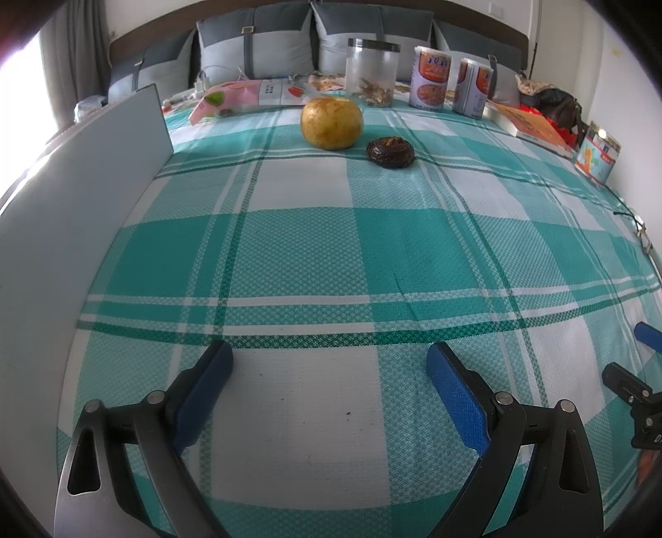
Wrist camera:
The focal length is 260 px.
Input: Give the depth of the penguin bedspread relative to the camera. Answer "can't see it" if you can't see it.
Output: can't see it
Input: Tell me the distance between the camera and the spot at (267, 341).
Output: 11.6 cm.
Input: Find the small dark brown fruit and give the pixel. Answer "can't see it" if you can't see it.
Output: (390, 151)
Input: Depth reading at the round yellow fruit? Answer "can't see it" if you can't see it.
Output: 20.3 cm.
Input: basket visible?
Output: No.
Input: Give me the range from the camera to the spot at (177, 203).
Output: 18.3 cm.
